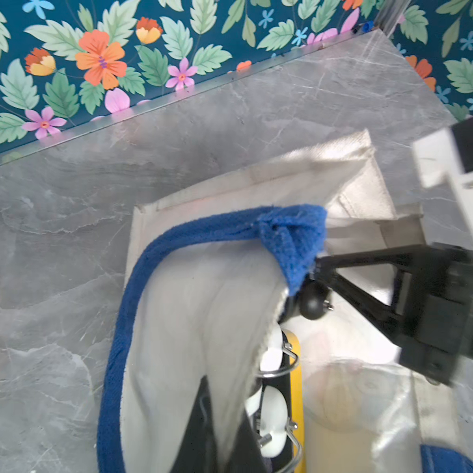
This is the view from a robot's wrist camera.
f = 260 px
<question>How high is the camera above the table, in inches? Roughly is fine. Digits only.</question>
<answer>15</answer>
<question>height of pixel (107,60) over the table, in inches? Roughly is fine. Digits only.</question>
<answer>3</answer>
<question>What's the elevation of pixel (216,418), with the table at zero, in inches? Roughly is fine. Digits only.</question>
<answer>11</answer>
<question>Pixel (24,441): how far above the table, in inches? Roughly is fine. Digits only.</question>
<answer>0</answer>
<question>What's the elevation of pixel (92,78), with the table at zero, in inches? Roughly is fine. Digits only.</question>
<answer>2</answer>
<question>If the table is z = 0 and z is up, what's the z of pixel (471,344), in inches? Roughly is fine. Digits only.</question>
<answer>9</answer>
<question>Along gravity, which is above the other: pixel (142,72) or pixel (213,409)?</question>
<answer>pixel (213,409)</answer>
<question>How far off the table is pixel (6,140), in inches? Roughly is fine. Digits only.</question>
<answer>0</answer>
